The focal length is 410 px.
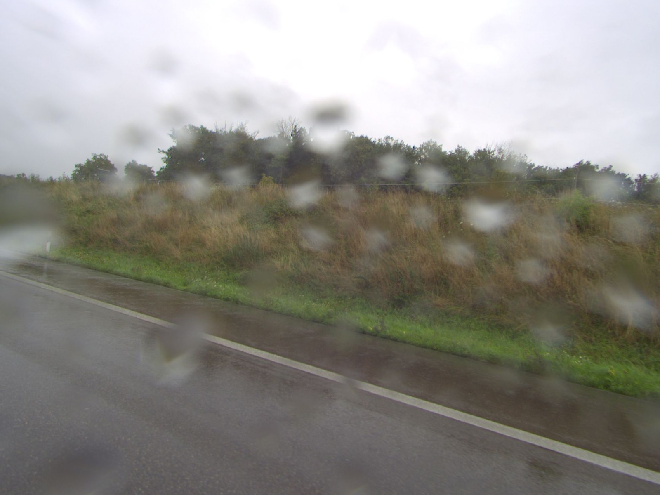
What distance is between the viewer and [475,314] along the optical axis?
11.2 m

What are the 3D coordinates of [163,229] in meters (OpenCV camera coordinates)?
(-8.56, -0.91, 21.04)

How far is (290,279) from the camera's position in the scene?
14545 millimetres

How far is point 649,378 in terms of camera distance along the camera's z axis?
7012mm

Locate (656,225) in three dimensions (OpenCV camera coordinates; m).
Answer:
(10.26, -0.65, 12.74)

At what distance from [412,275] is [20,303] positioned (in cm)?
962

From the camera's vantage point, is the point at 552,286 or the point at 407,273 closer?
the point at 552,286

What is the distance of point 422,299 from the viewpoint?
38.4ft

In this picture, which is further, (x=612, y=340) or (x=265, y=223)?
(x=265, y=223)

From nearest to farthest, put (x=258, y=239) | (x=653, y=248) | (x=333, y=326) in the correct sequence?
(x=333, y=326), (x=653, y=248), (x=258, y=239)

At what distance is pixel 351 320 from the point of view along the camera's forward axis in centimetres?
948

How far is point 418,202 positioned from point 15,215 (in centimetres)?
2761

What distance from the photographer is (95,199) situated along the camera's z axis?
28.6m

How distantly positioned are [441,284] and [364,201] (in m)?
7.05

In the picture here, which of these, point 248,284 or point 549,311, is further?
point 248,284

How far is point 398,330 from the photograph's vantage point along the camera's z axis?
8.90 m

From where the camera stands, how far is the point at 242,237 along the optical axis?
18.2 metres

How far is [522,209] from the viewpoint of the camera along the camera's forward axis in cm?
1565

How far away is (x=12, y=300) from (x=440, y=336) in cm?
831

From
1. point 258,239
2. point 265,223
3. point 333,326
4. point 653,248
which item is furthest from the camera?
point 265,223

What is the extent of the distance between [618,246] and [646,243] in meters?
1.37

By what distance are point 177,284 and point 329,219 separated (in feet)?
25.9

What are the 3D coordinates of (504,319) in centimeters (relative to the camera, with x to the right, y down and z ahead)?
(461, 183, 1069)
